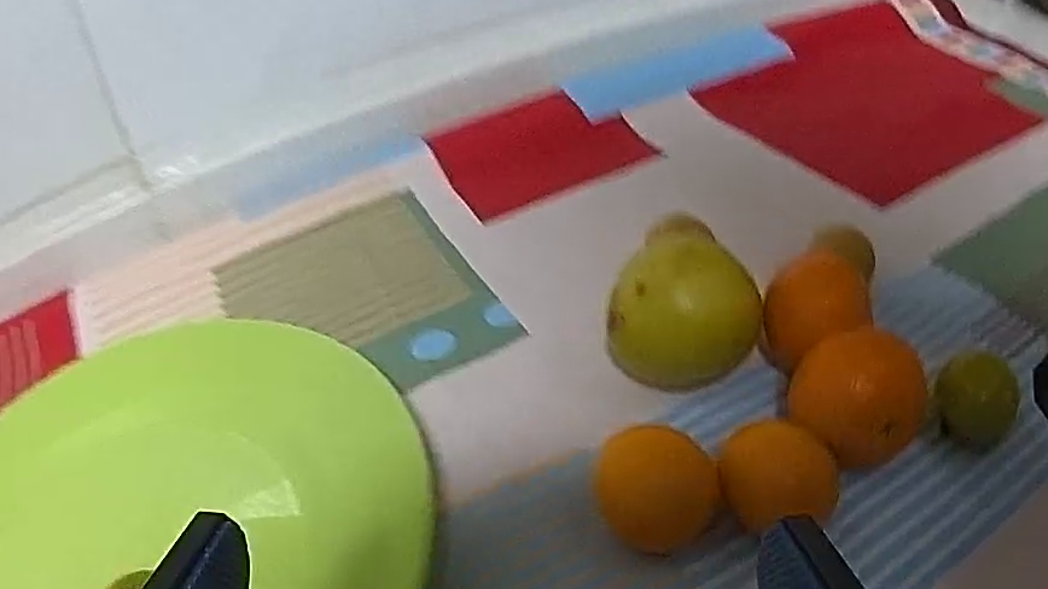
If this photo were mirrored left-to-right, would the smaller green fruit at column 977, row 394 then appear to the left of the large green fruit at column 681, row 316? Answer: yes
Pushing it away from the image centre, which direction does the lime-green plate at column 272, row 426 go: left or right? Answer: left
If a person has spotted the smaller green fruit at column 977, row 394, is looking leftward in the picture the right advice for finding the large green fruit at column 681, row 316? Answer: yes
